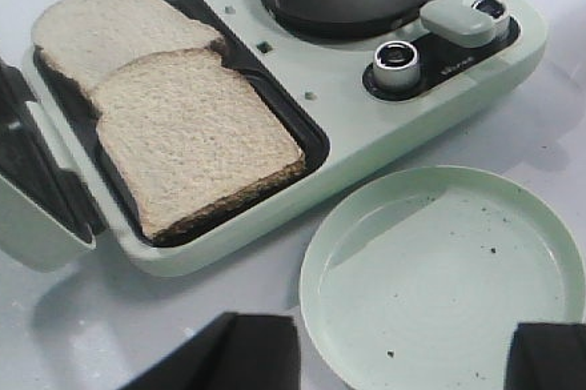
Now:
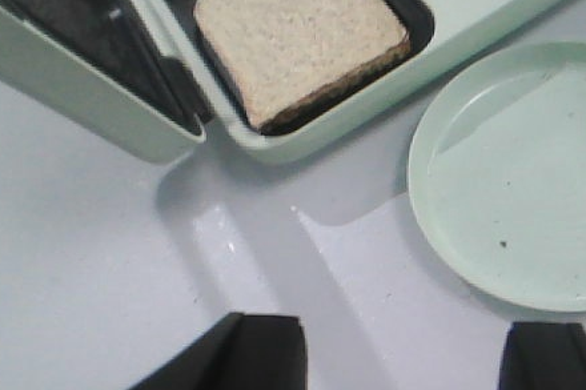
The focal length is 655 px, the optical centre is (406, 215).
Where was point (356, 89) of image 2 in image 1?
[252, 203]
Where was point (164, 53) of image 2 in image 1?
[61, 166]
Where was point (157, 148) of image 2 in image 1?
[45, 252]
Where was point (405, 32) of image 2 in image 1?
[301, 153]
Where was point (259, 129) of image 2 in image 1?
[152, 240]
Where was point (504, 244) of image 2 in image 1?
[391, 354]
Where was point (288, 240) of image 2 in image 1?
hidden
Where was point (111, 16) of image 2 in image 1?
[10, 128]
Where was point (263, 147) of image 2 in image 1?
[154, 257]
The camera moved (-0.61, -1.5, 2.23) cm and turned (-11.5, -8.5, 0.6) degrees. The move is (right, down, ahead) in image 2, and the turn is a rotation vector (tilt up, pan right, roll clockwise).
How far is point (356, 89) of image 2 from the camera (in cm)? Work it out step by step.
In image 1: (252, 203)
Lens distortion: small
Without the rotation = (252, 203) rotated by (11.5, 8.5, -0.6) degrees = (349, 72)
Shift in y = 72 − 89 = -17 px
Pixels from centre = 72 − 215 = -143 px
Depth = (focal length × move down − pixels from centre × move ahead) / shift = (655 × (-1.5) − (-143) × 2.23) / (-17) = (-982.5 − (-318.89)) / (-17) = -663.61 / (-17) = 39.0 cm
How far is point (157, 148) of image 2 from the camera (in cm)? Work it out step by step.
In image 1: (45, 252)
Lens distortion: small
Without the rotation = (45, 252) rotated by (11.5, 8.5, -0.6) degrees = (161, 125)
Shift in y = 125 − 148 = -23 px
Pixels from centre = 125 − 215 = -90 px
Depth = (focal length × move down − pixels from centre × move ahead) / shift = (655 × (-1.5) − (-90) × 2.23) / (-23) = (-982.5 − (-200.7)) / (-23) = -781.8 / (-23) = 34.0 cm
